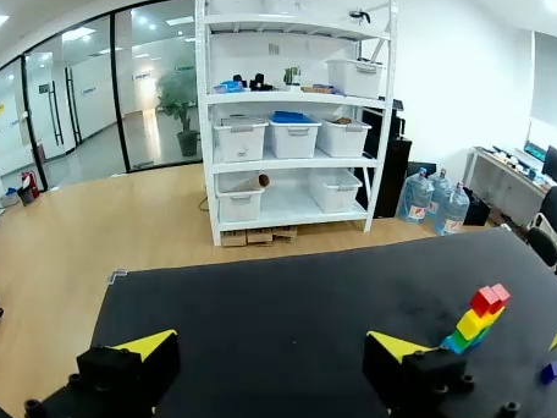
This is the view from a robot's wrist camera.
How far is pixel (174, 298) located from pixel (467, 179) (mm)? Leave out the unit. 2985
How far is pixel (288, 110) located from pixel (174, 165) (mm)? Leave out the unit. 1851
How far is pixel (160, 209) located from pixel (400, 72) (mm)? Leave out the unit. 2342
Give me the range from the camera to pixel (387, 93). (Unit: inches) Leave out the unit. 54.6
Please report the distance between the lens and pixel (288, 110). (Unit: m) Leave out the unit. 1.759
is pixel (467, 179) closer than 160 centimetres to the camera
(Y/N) N.
